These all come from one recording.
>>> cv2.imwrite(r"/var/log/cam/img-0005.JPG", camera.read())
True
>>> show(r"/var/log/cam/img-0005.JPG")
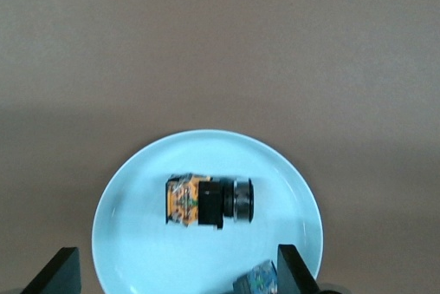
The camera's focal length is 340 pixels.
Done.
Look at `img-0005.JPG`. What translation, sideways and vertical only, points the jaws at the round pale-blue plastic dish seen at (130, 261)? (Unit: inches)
left: 2.0 inches, down: 2.5 inches
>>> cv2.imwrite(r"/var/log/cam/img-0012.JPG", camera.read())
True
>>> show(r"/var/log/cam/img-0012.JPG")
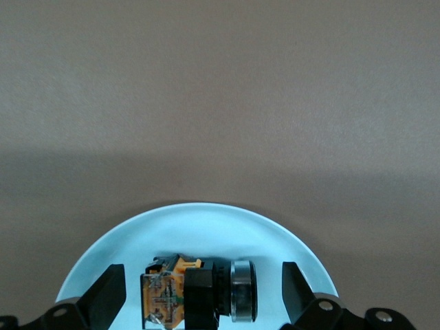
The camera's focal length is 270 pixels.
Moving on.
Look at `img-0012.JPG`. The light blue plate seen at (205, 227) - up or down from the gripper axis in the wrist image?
up
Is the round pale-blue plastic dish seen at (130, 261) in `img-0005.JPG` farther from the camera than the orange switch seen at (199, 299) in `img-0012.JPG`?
yep
